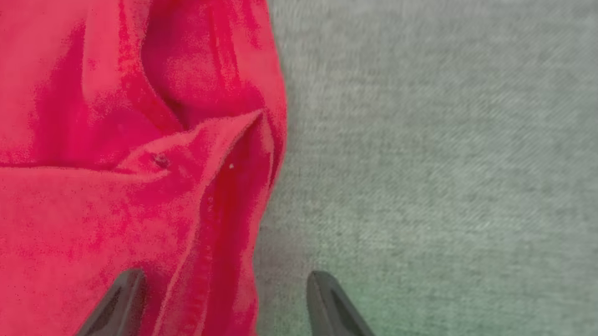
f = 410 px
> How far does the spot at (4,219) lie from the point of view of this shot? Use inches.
Around 4.4 in.
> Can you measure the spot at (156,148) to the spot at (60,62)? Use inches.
Roughly 1.7 in in a straight line.
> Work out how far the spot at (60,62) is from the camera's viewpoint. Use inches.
4.5 in from the camera.
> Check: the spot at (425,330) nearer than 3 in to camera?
no
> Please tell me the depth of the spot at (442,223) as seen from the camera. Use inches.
Close to 4.4 in.
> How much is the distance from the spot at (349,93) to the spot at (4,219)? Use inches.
They're about 4.3 in apart.
